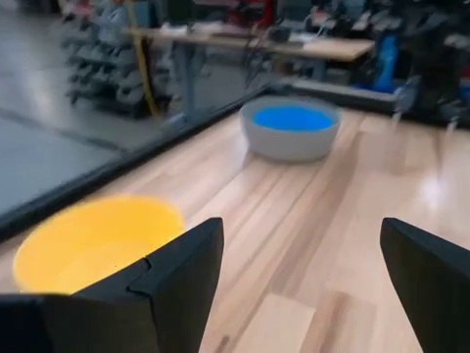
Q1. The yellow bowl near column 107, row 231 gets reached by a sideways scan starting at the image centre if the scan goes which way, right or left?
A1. left

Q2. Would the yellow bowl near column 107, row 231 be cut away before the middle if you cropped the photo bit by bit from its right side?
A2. no

